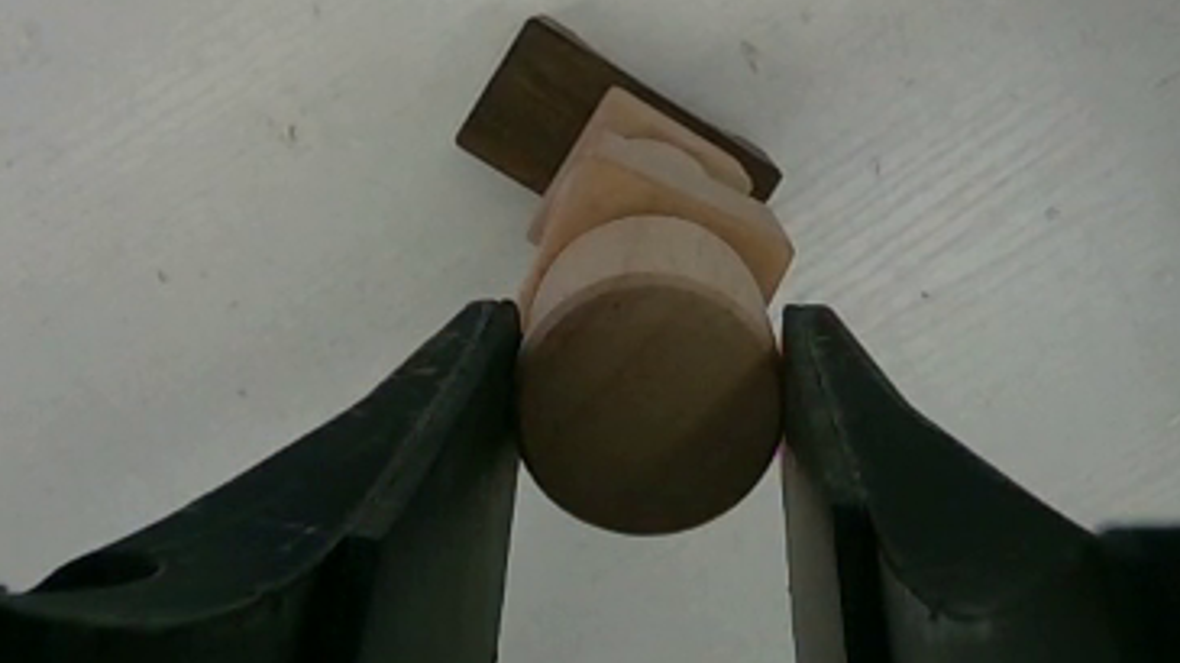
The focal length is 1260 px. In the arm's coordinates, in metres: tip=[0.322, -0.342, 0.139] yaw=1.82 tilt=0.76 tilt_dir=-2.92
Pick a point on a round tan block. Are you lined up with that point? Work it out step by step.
Round tan block: pixel (648, 370)
Where the gripper would land if lowered straight down: (639, 392)
Gap right in the image ≈ 0.001 m
Gap up in the image ≈ 0.006 m
Image right, in the arm's axes = (cos(yaw), sin(yaw)) = (cos(1.82), sin(1.82)) = (-0.247, 0.969)
Image up, in the arm's axes = (-sin(yaw), cos(yaw)) = (-0.969, -0.247)
Move = gap right × image right + gap up × image up = 0.001 × (-0.247, 0.969) + 0.006 × (-0.969, -0.247) = (-0.006, -0.001) m
Target = tip + move = (0.322, -0.342) + (-0.006, -0.001) = (0.316, -0.343) m
Length of the move = √((-0.006)² + (-0.001)²) = 0.006 m
Lined up (within 0.02 m)? 0.006 < 0.02, so yes
